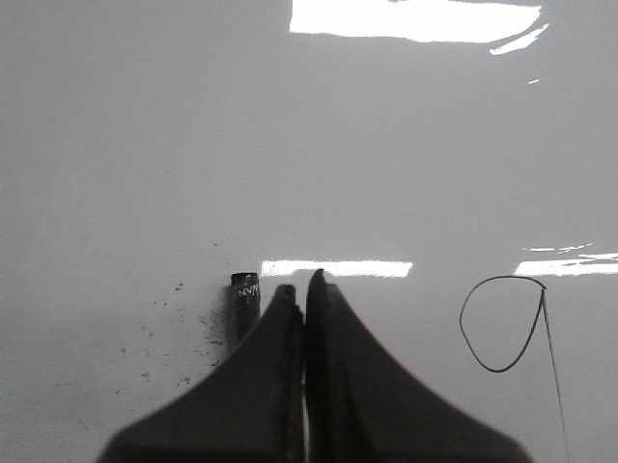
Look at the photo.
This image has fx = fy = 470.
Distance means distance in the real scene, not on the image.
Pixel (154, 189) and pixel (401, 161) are 21.3 centimetres apart.
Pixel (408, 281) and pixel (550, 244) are 13.6 centimetres apart.
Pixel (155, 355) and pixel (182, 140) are 17.4 centimetres apart.
